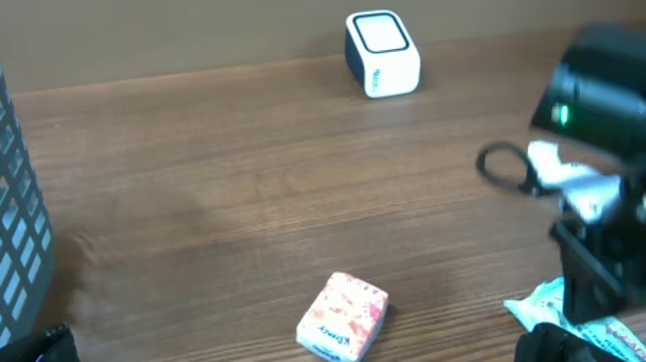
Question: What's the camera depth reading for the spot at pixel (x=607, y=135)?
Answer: 10.8 inches

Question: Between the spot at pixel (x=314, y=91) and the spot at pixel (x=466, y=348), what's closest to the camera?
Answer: The spot at pixel (x=466, y=348)

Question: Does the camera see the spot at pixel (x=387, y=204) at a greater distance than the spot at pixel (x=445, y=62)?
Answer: No

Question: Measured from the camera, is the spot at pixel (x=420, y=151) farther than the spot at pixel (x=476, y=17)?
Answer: No

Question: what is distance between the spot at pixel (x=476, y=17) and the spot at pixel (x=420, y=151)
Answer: 14.9 inches

